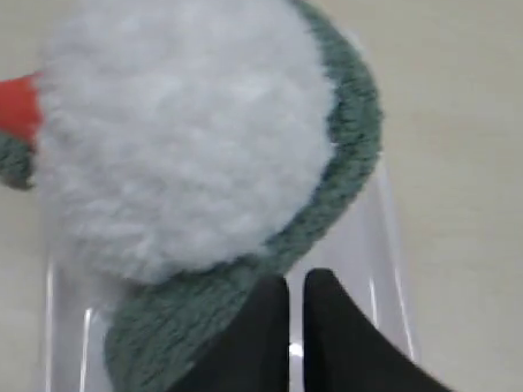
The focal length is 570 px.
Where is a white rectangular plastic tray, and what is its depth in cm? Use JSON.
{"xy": [359, 249], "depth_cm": 34.1}
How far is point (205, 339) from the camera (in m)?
0.207
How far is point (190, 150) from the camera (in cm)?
16.9
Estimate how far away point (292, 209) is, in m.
0.188
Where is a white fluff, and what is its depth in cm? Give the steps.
Position in the image: (186, 89)
Edges: (43, 120), (326, 123)
Apparent size = sqrt((326 - 43)**2 + (123 - 120)**2) = 283 px
Real size ~ 8.6 cm
Distance = focal length * real size / apparent size = 570 * 8.6 / 283 = 17.3 cm
